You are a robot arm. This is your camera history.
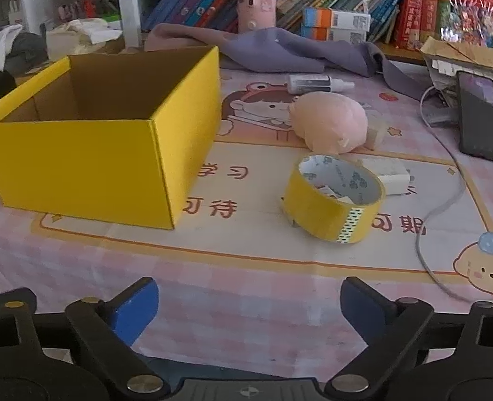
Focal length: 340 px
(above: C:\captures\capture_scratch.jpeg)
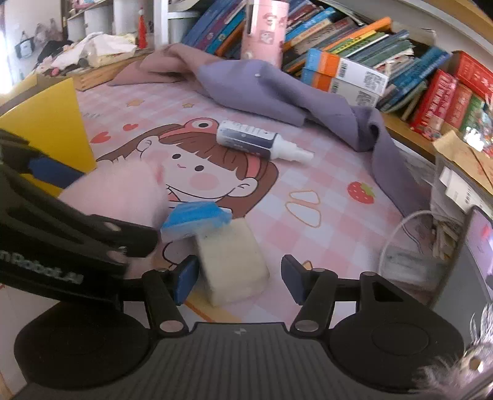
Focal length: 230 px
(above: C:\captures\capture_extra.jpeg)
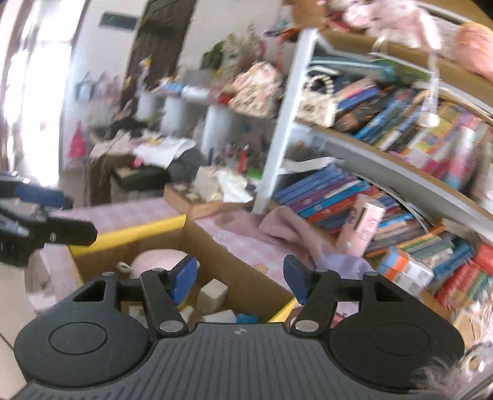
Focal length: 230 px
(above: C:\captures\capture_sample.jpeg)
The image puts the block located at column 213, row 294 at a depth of 0.33 m.
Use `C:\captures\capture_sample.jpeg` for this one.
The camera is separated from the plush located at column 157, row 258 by 0.29 m.
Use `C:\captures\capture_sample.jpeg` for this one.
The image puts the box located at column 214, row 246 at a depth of 0.36 m.
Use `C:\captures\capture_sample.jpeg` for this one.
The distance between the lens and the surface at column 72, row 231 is 0.14 m.
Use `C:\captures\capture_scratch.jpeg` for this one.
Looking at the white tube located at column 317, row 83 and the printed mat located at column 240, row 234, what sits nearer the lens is the printed mat.
